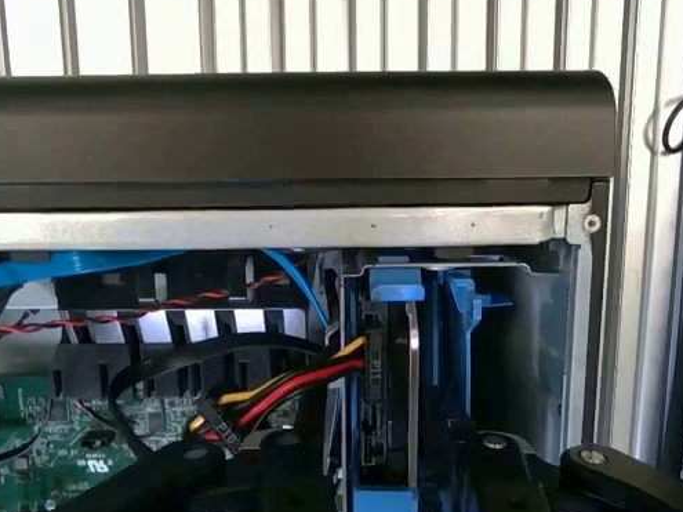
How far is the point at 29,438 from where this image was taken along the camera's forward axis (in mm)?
323

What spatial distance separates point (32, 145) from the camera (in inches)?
5.78

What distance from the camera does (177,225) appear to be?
15.2 cm

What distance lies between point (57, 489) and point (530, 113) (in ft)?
1.118

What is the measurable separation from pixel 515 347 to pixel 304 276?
0.289ft

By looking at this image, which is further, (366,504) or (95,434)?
(95,434)

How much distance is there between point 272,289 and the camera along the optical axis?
225 millimetres

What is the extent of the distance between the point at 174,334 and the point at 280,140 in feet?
0.399

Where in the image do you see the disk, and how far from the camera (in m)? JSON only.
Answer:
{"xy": [410, 382], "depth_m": 0.180}

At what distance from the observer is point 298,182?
0.150m

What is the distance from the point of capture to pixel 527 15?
31.4 cm

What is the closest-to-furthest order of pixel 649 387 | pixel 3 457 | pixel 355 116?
1. pixel 355 116
2. pixel 3 457
3. pixel 649 387

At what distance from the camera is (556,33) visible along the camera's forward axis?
316 millimetres

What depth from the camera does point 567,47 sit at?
317mm

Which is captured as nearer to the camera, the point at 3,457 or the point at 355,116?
the point at 355,116

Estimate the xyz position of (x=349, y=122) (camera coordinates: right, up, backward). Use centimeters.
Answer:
(0.2, 3.6, -14.7)

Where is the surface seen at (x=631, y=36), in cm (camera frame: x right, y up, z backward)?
(17.0, 12.9, -31.6)

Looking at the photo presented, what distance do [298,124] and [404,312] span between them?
69mm
